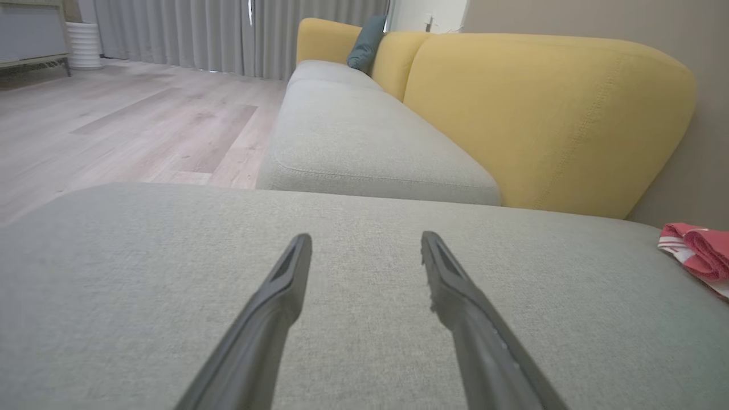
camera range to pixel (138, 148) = 48.8 inches
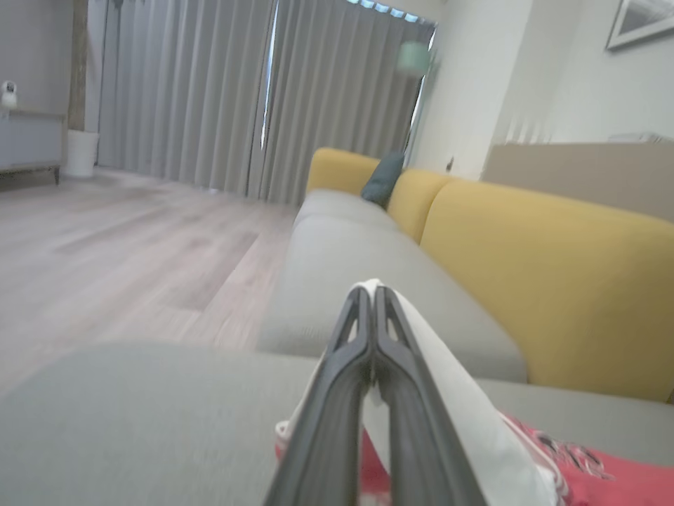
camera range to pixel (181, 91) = 140.2 inches
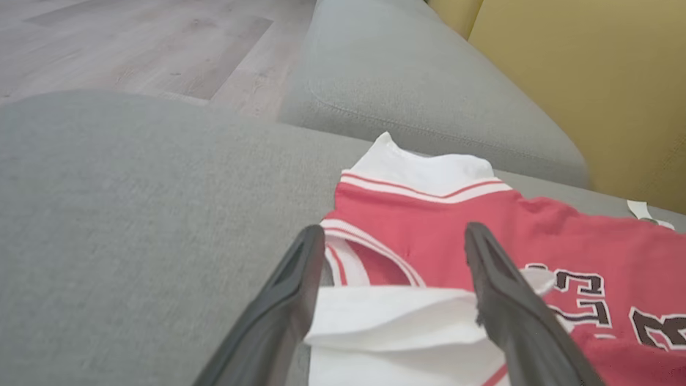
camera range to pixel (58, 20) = 57.3 inches
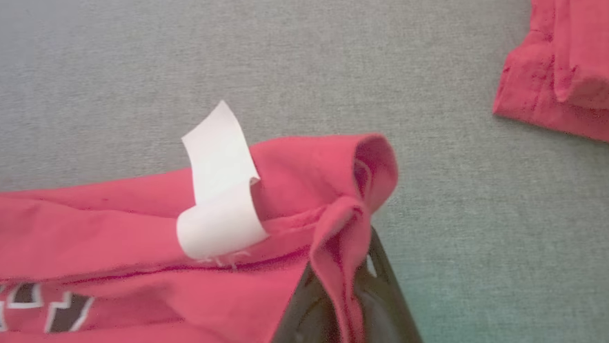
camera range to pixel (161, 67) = 9.3 inches
